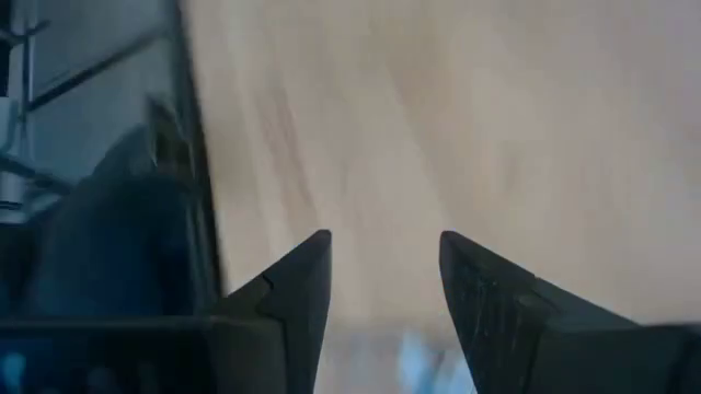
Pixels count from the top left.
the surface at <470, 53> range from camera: 0.273 m
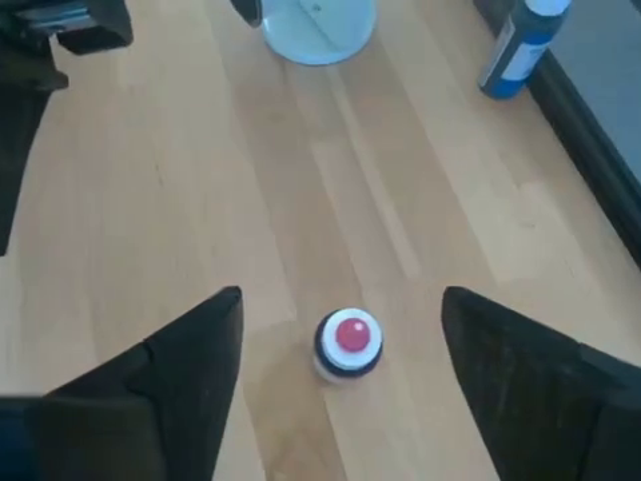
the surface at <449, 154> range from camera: 0.352 m
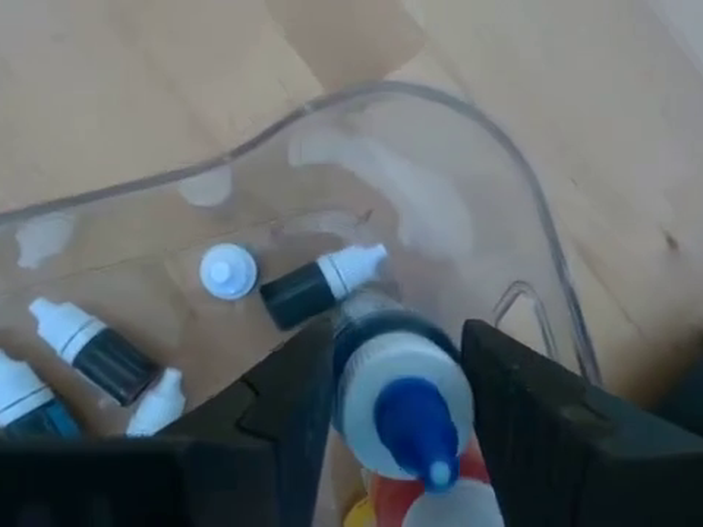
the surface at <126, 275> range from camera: 0.177 m
